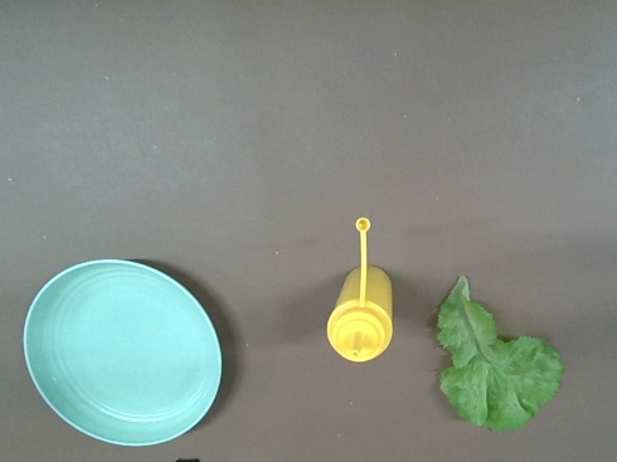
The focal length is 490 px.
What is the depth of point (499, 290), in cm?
48.6
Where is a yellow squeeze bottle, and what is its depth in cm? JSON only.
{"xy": [359, 325], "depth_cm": 34.0}
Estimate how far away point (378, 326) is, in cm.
34.3
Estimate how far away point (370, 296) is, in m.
0.370
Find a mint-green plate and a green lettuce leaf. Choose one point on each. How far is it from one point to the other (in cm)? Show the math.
Mint-green plate: at (124, 350), depth ≈ 50.2 cm
Green lettuce leaf: at (499, 382), depth ≈ 49.9 cm
Difference in the image plane ≈ 38.9 cm
Depth difference = 50.2 − 49.9 = 0.3 cm
Total distance = √(difference in the image plane² + depth difference²) = √(38.9² + 0.3²) = 38.9 cm
